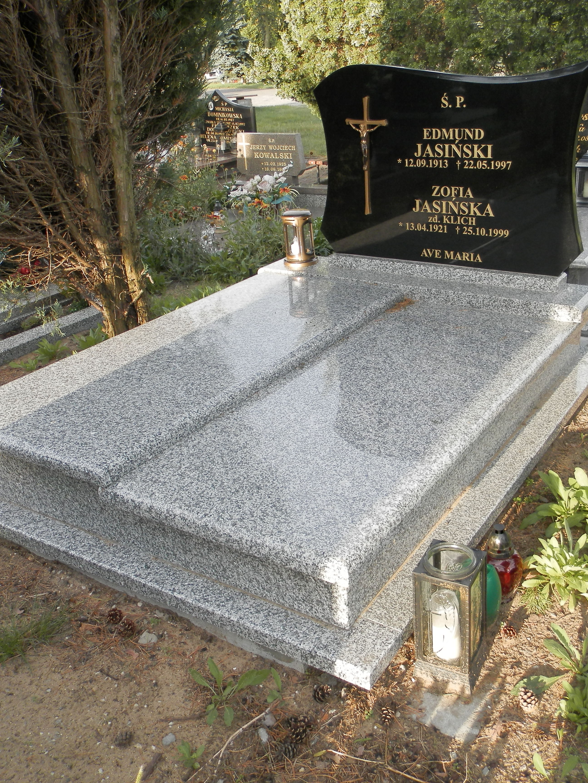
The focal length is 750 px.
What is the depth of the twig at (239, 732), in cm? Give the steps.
Edges: (208, 764), (267, 708)
True size ≈ 17.2 cm
Apparent size = √((267 - 208)² + (764 - 708)²) = 81 px
Depth = focal length · true size / apparent size = 750 · 17.2 / 81 = 159.3 cm
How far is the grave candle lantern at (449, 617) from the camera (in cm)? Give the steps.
Edges: (452, 542), (455, 693)
True size ≈ 33.6 cm
Apparent size = √((455 - 452)² + (693 - 542)²) = 151 px
Depth = focal length · true size / apparent size = 750 · 33.6 / 151 = 166.9 cm
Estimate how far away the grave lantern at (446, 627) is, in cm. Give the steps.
Edges: (449, 542), (451, 693)
True size ≈ 33.6 cm
Apparent size = √((451 - 449)² + (693 - 542)²) = 151 px
Depth = focal length · true size / apparent size = 750 · 33.6 / 151 = 166.9 cm
